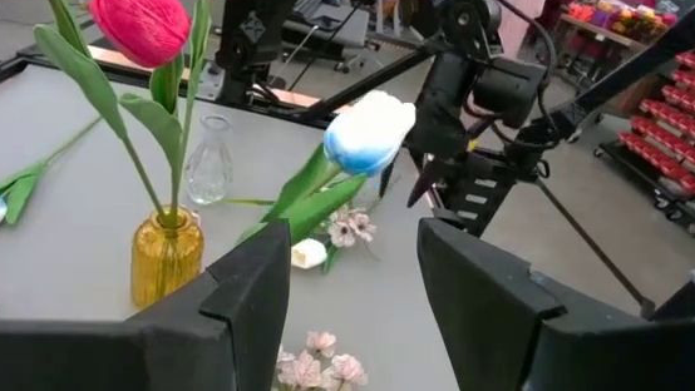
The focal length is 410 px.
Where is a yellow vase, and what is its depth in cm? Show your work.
Pixel: (167, 248)
Opposite edges: (132, 258), (201, 258)
Apparent span = 201 − 132 = 69 px
Physical span ≈ 5.8 cm
Depth = focal length × physical span / apparent span = 410 × 5.8 / 69 = 34.5 cm
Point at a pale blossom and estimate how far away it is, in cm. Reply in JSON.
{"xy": [320, 342], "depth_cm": 37.1}
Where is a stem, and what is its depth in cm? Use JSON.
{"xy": [85, 129], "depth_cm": 58.8}
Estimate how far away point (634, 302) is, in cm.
204.4
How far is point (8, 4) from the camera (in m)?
3.180
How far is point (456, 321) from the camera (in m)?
0.087
